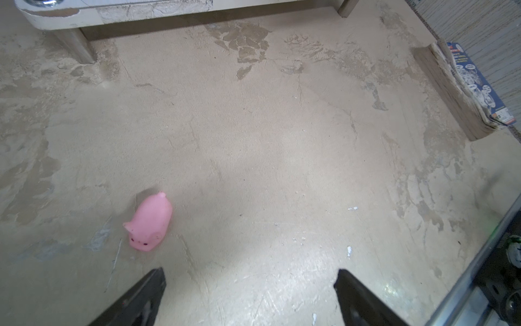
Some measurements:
Q1. Within 4.1 cm, is the end effector aimed at the pink pig near (147, 226)?
A) No B) Yes
A1. A)

Q2. Tell me whether the jaws would still fall short of the pink pig near (147, 226) once pushed 3.9 cm along their axis.
A) Yes B) No
A2. A)

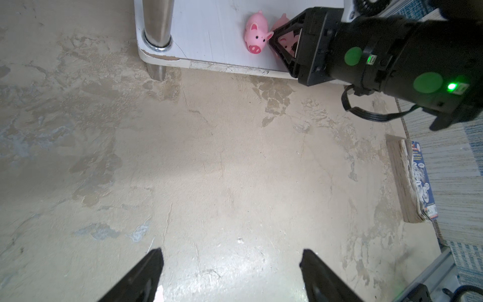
Q3. Tell me whether the jaws would still fall short of the small pink plastic pig near (257, 34) once pushed 9 cm along their axis.
A) Yes B) No
A3. A)

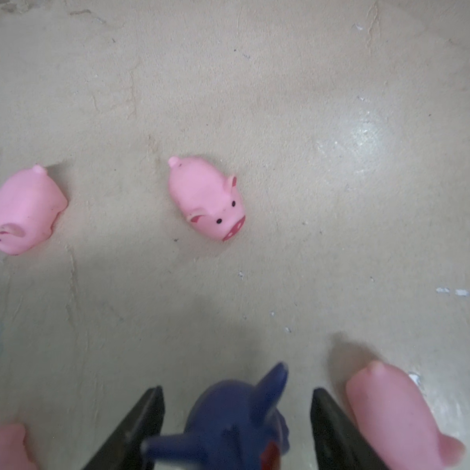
Q4. Tell me whether the jaws would still fall short of the pink pig near (206, 196) once pushed 20 cm along their axis.
A) No B) Yes
A4. A)

